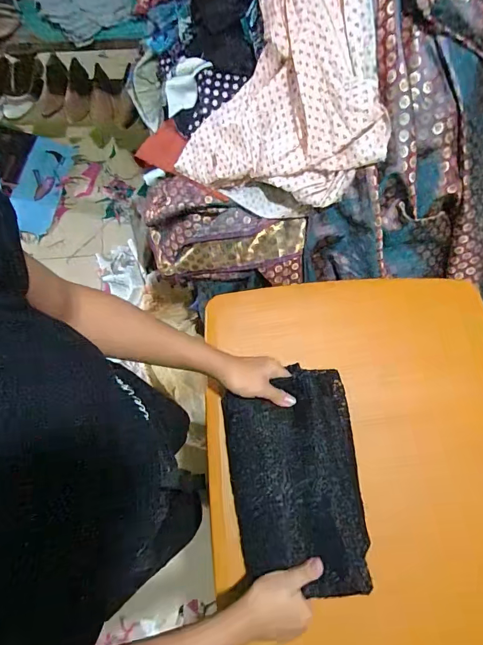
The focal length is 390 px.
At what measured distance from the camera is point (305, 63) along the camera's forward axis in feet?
1.916

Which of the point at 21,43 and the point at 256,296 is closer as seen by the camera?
the point at 256,296

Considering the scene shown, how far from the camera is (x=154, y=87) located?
3.084 ft

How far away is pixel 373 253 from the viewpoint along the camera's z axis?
2.397 ft

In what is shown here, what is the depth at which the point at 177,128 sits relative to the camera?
831 mm

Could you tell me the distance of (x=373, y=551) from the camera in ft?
2.186

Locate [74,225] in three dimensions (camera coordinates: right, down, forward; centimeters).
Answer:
(-65.1, -37.6, 152.9)

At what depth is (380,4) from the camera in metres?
0.605

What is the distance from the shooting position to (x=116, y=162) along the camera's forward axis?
1611 mm

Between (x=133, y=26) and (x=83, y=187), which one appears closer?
(x=133, y=26)

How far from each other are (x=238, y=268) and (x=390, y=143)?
0.370 m

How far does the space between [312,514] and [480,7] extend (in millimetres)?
796

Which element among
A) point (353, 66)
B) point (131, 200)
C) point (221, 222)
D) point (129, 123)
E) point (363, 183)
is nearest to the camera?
point (353, 66)

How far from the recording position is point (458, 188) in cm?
67.8

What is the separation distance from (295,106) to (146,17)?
54.9 cm

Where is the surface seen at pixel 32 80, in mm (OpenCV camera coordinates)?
(-720, -832, 1349)

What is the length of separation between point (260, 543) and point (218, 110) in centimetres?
72.5

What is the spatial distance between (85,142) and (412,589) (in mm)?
1803

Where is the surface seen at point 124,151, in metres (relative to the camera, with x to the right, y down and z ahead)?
(-0.493, -0.717, 1.647)

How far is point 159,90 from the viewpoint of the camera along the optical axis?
942mm

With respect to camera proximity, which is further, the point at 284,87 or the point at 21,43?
the point at 21,43

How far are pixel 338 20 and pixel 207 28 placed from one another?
0.325m

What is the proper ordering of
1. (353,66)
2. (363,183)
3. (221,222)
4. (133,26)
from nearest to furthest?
(353,66) → (363,183) → (221,222) → (133,26)
